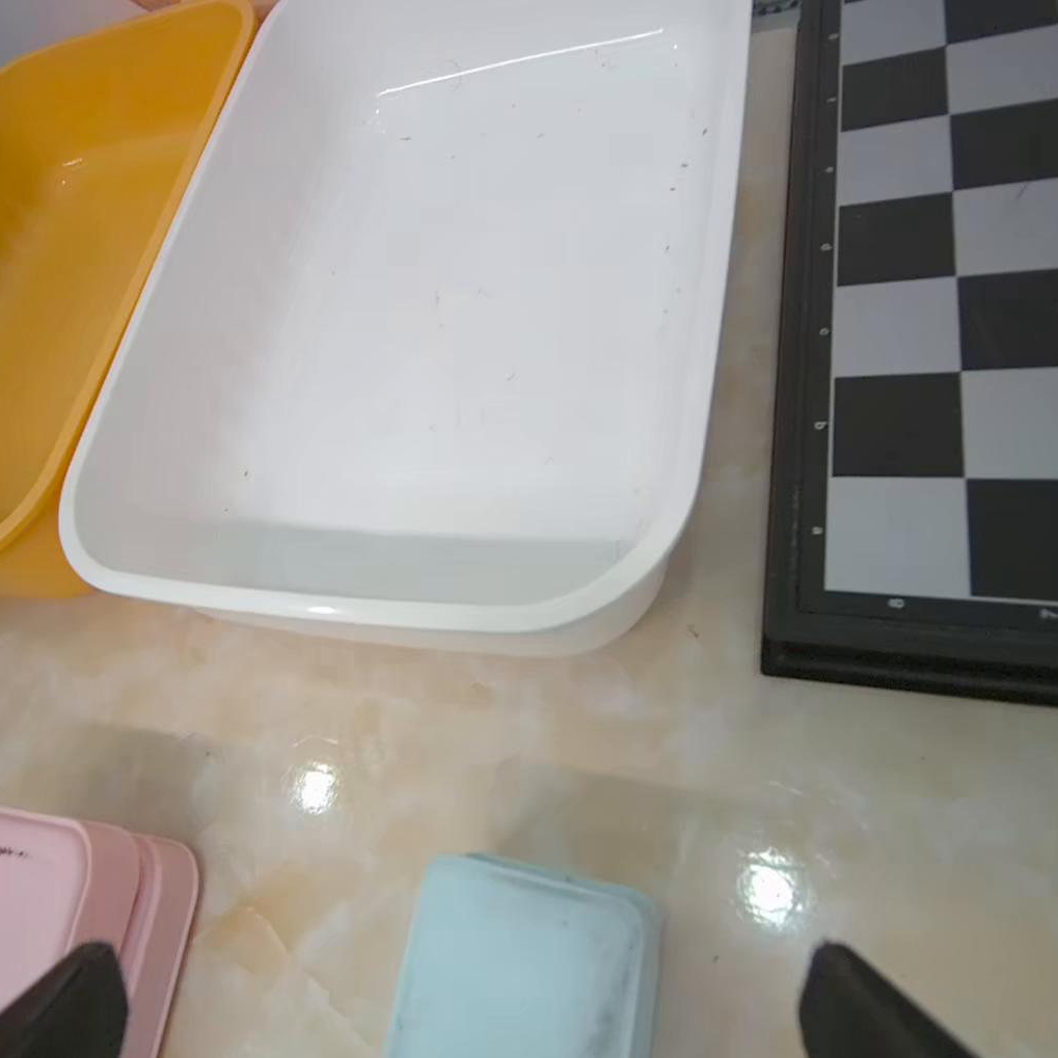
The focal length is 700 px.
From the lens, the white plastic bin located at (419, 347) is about 34.8 cm away.
